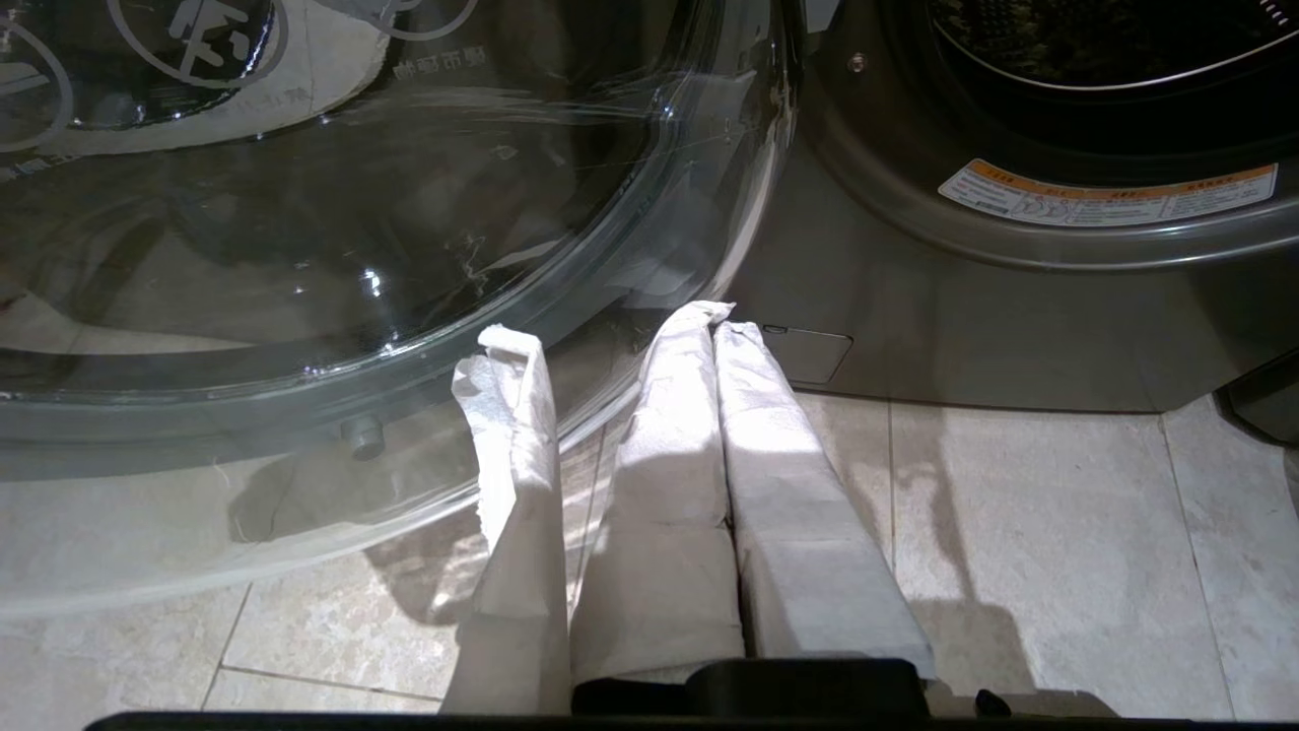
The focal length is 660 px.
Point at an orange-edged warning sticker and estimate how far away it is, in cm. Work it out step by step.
Location: (1003, 194)
Edges: (939, 191), (1268, 197)
Apparent size = √((1268 − 939)² + (197 − 191)²) = 329 px
Real size ≈ 24.5 cm
Depth = focal length × real size / apparent size = 660 × 24.5 / 329 = 49.1 cm
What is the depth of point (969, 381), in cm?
72.1
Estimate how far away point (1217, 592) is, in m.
0.696
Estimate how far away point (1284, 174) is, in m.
0.478
